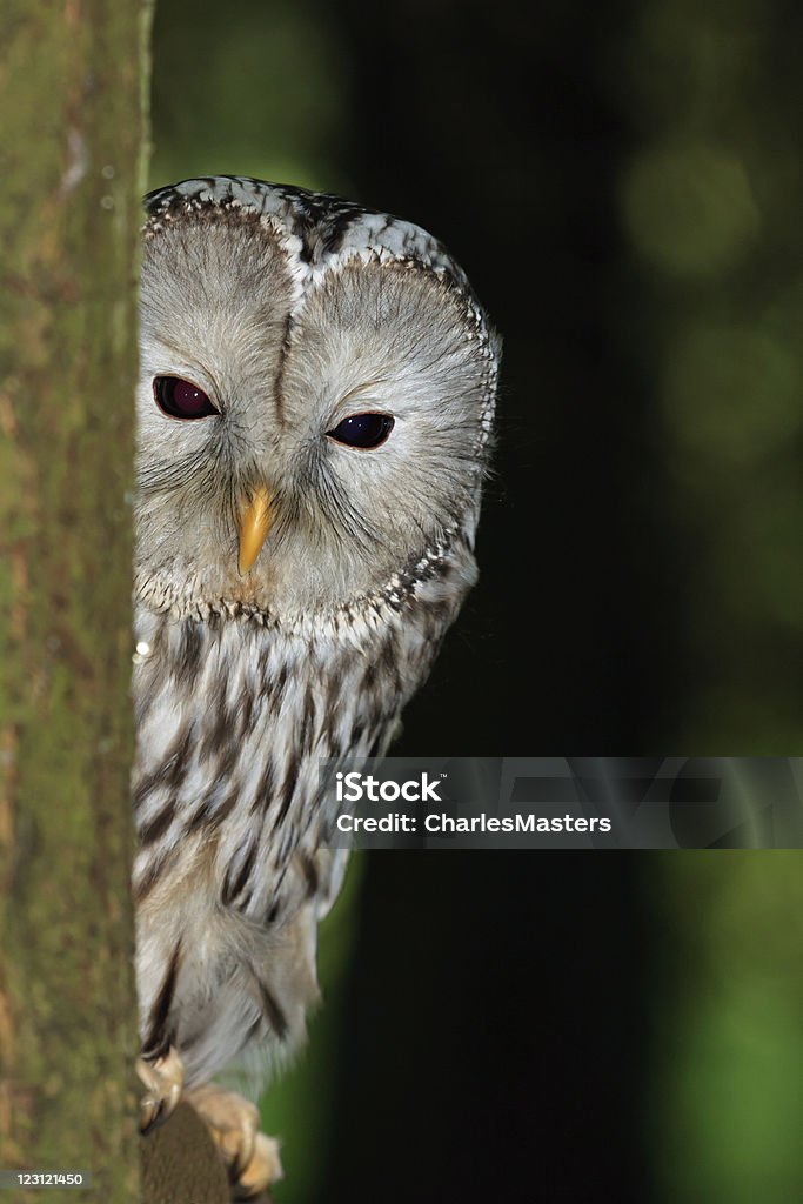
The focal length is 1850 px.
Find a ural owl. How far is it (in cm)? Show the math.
Position in the image: (279, 589)
Edges: (242, 1189), (329, 199)
Span in pixels = √((329 − 242)² + (1189 − 199)²) = 994 px
Physical span ≈ 33.0 cm
Depth = focal length × physical span / span in pixels = 1850 × 33.0 / 994 = 61.4 cm
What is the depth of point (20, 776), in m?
0.369
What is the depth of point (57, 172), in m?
0.367
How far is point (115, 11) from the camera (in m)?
0.370
